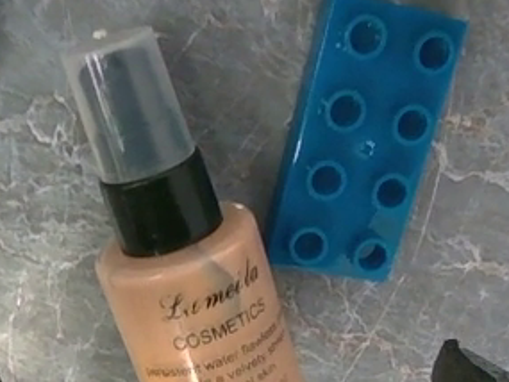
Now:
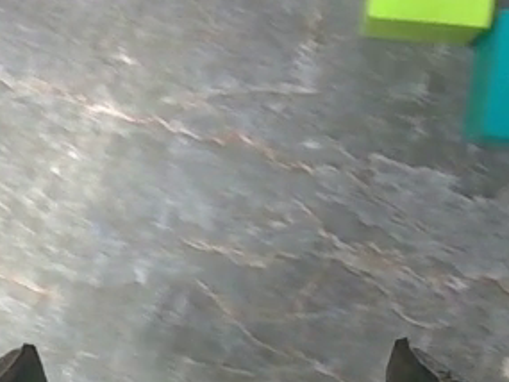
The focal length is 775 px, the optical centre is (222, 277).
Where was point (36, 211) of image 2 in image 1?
out of view
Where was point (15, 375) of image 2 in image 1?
on the gripper
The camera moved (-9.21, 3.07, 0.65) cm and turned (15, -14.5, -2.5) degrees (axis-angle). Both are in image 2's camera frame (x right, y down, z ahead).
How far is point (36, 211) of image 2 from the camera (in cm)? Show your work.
Match in image 1: out of view, so can't triangulate
Estimated depth ≈ 19.3 cm
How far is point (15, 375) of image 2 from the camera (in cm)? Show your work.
Match in image 1: it moves with the camera, so can't triangulate
Estimated depth ≈ 12.5 cm
